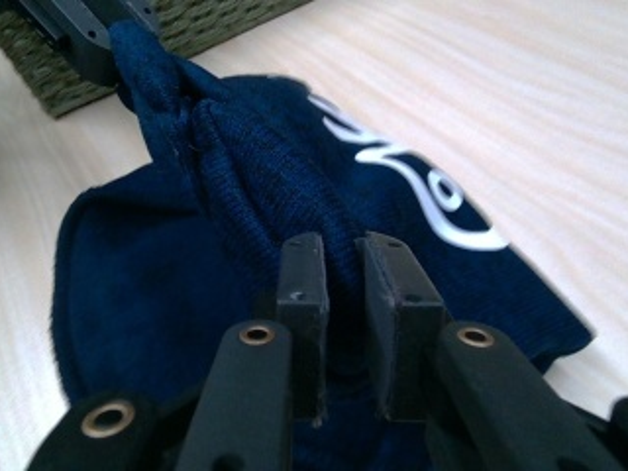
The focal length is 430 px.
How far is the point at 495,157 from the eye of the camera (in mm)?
253

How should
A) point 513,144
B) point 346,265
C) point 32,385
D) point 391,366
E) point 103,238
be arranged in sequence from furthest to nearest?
point 513,144
point 103,238
point 32,385
point 346,265
point 391,366

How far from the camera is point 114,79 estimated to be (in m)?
0.167

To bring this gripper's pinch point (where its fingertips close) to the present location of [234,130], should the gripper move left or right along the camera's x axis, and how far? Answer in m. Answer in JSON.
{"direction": "left", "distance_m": 0.027}

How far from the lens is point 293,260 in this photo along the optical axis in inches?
3.31

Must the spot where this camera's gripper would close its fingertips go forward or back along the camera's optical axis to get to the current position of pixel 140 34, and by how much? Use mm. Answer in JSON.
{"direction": "forward", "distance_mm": 39}

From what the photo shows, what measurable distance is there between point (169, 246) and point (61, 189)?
11.4cm

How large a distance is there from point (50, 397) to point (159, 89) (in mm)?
155

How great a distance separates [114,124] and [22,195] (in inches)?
3.21

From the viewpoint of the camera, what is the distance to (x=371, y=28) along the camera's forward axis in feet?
1.164

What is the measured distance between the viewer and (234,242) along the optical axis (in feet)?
0.332

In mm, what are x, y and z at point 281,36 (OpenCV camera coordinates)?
(-28, -170, 362)

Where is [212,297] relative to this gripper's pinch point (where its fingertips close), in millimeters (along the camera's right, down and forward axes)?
(-53, 23, 90)

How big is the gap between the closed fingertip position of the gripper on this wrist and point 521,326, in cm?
8.6

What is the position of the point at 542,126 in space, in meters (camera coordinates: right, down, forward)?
(0.140, -0.067, 0.266)

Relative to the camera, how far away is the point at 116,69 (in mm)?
160

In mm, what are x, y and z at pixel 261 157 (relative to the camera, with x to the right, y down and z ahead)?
(-13, -20, 108)

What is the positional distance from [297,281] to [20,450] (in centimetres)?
18.2

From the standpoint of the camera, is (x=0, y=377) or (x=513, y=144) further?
(x=513, y=144)

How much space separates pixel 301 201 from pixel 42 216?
0.776ft

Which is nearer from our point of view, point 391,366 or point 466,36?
point 391,366

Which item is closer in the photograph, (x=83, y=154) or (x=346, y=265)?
(x=346, y=265)

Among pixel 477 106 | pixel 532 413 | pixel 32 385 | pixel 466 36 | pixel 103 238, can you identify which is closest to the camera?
pixel 532 413

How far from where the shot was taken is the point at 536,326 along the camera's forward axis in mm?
158

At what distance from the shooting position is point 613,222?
220 mm

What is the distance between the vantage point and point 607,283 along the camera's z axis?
7.90 inches

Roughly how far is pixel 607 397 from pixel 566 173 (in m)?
0.123
